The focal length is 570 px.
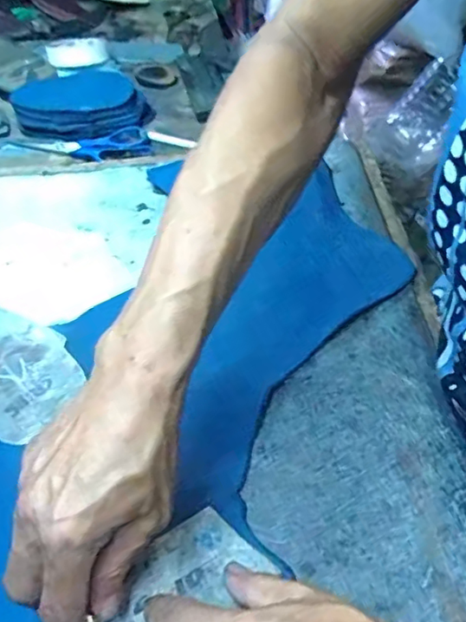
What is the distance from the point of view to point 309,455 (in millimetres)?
408

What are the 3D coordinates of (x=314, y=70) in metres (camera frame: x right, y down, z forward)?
(0.048, -0.141, 0.320)

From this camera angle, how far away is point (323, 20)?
0.30 m

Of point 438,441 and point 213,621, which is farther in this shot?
point 438,441

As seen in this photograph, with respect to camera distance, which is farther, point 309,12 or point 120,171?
point 120,171

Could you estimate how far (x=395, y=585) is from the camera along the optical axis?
1.161ft

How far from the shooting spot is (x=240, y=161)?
0.33 metres

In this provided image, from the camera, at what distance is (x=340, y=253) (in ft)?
1.68

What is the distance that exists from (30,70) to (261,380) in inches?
21.77

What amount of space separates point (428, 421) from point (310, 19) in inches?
11.29

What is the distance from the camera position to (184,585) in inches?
14.00

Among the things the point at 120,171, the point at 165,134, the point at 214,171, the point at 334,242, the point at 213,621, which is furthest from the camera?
the point at 165,134

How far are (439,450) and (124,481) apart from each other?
0.23 metres

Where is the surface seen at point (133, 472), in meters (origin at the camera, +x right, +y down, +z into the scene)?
(-0.048, 0.079, 0.293)

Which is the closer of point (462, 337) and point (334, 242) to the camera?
point (462, 337)

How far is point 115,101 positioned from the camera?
0.67 m

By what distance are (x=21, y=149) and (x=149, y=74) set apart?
0.709 ft

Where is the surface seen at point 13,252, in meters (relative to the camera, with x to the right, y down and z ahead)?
(-0.197, -0.054, 0.527)

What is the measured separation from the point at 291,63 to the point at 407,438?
270mm

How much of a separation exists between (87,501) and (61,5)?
90.0cm

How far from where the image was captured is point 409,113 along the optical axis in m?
0.59

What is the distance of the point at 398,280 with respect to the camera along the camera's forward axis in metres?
0.49

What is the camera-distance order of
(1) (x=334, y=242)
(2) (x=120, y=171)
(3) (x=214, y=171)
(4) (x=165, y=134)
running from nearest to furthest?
1. (3) (x=214, y=171)
2. (1) (x=334, y=242)
3. (2) (x=120, y=171)
4. (4) (x=165, y=134)
